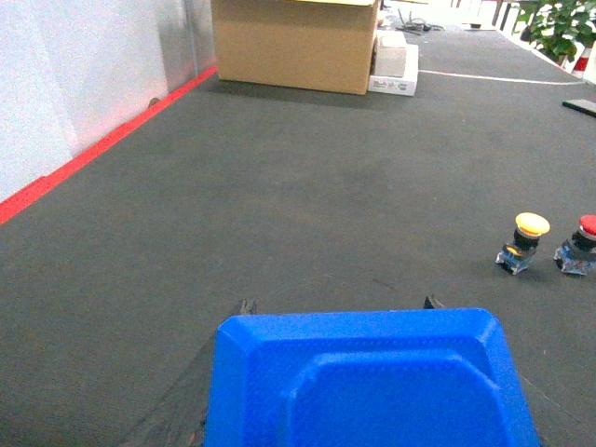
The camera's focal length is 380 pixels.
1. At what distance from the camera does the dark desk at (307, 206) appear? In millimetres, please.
~637 millimetres
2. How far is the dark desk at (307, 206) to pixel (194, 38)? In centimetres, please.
~87.9 centimetres
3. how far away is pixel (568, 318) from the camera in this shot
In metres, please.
~0.457 metres
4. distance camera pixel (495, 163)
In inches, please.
~31.6 inches
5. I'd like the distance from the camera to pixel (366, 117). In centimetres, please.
~97.9 centimetres
